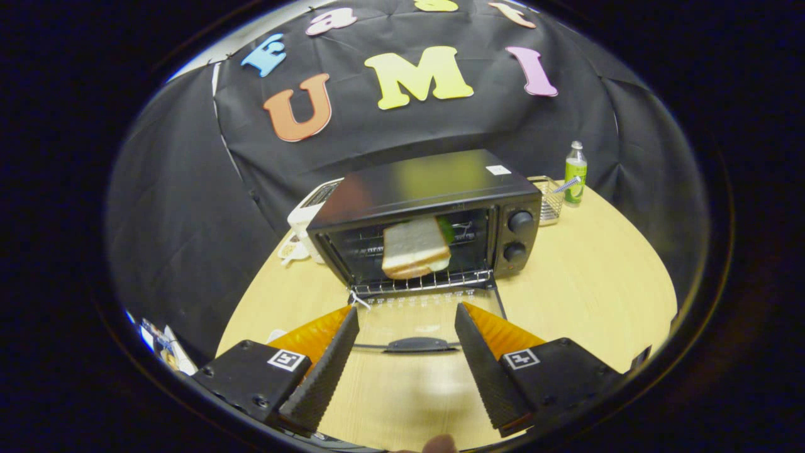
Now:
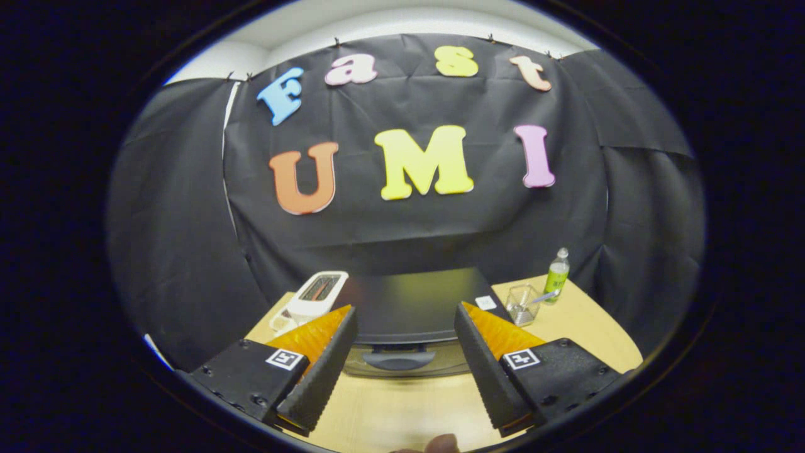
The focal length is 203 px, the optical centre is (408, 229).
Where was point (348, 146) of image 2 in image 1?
[338, 74]
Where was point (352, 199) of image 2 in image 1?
[350, 115]
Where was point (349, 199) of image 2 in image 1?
[347, 115]
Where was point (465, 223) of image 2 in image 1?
[471, 126]
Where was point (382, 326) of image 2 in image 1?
[381, 195]
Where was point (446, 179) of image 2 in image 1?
[444, 87]
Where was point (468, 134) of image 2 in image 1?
[459, 52]
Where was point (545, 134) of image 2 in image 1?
[539, 55]
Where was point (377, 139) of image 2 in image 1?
[367, 63]
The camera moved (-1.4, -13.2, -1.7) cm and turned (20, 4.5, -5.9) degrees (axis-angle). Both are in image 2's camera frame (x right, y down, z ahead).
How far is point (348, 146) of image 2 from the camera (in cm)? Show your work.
Same point in image 1: (338, 74)
Lens distortion: too large to triangulate
Estimated depth ~ 68.9 cm
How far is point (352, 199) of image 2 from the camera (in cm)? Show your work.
Same point in image 1: (350, 115)
Lens distortion: too large to triangulate
Estimated depth ~ 72.2 cm
